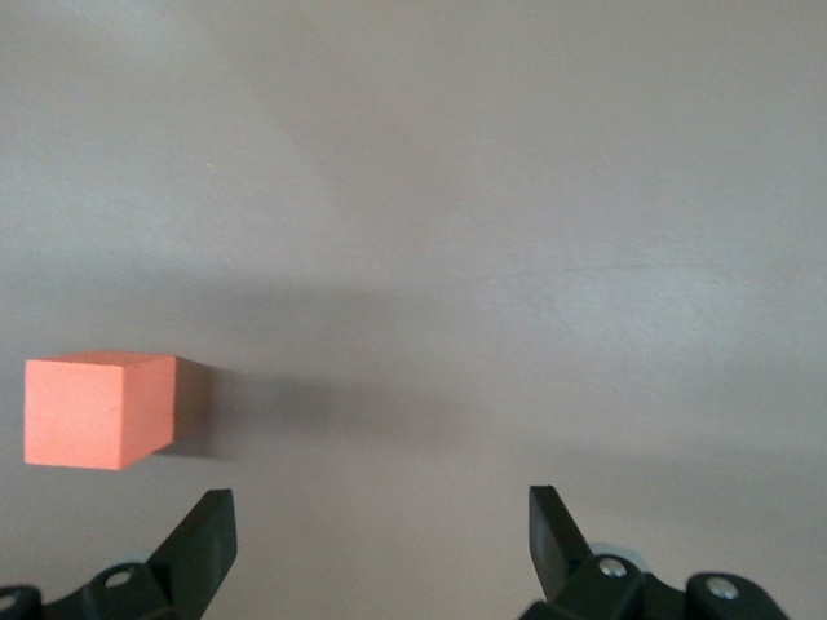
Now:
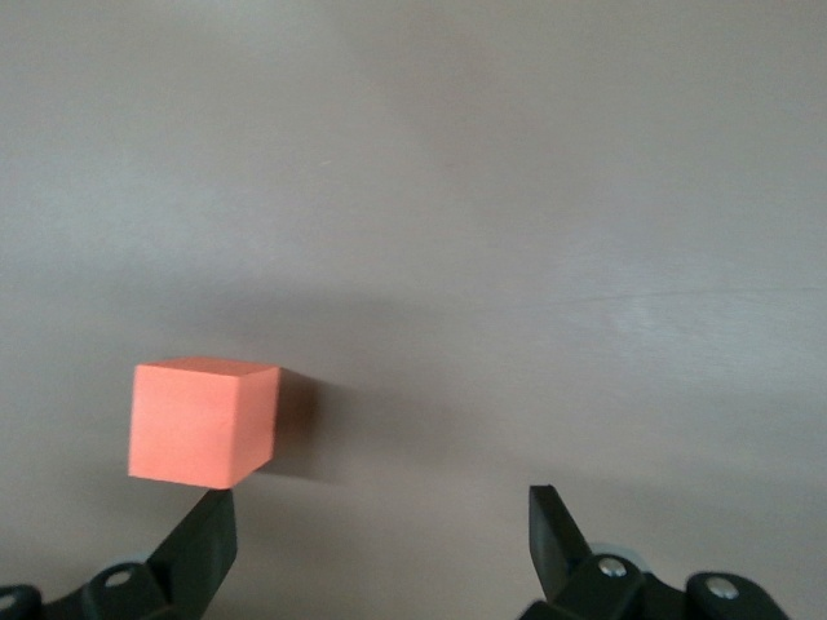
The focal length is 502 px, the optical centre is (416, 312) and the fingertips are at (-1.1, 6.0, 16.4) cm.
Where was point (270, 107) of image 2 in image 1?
[153, 112]
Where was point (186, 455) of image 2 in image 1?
[79, 441]
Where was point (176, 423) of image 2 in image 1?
[67, 412]
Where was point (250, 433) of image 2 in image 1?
[143, 418]
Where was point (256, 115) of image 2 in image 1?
[140, 120]
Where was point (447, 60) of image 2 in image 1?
[313, 61]
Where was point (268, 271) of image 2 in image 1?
[161, 267]
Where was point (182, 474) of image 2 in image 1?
[76, 459]
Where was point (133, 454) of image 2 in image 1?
[29, 442]
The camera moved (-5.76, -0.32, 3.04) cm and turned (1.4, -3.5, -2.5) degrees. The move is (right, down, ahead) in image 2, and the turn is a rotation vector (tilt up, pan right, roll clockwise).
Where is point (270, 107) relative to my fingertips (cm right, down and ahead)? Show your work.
Match in image 1: (153, 112)
Lens distortion: small
With the camera's turn undone = (153, 112) rotated by (-1.4, 3.5, 2.5) degrees = (201, 121)
Shift in x = 201 - 270 = -69 px
Pixels from centre = 201 - 416 = -215 px
Depth = (focal length * move right - pixels from centre * move ahead) / shift = (502 * (-5.76) - (-215) * 3.04) / (-69) = (-2891.52 - (-653.6)) / (-69) = -2237.92 / (-69) = 32.4 cm
Right of the camera = (x - centre x) * depth / focal length = (270 - 416) * 32.4 / 502 = -9.4 cm
Down from the camera = (y - centre y) * depth / focal length = (107 - 312) * 32.4 / 502 = -13.2 cm
From the fingertips = (right, down, depth) - fingertips = (-9.4, -13.2, 32.4) - (-1.1, 6.0, 16.4) = (-8.3, -19.2, 16.0) cm
Would the fingertips close on that exact spot? no
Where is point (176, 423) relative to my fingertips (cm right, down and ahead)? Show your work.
Match in image 1: (67, 412)
Lens distortion: small
With the camera's turn undone = (67, 412) rotated by (-1.4, 3.5, 2.5) degrees = (105, 406)
Shift in x = 105 - 176 = -71 px
Pixels from centre = 105 - 416 = -311 px
Depth = (focal length * move right - pixels from centre * move ahead) / shift = (502 * (-5.76) - (-311) * 3.04) / (-71) = (-2891.52 - (-945.44)) / (-71) = -1946.08 / (-71) = 27.4 cm
Right of the camera: about -13.2 cm
Down from the camera: about 6.1 cm
From the fingertips = (right, down, depth) - fingertips = (-13.2, 6.1, 27.4) - (-1.1, 6.0, 16.4) = (-12.1, 0.1, 11.0) cm
Would the fingertips close on that exact spot? no
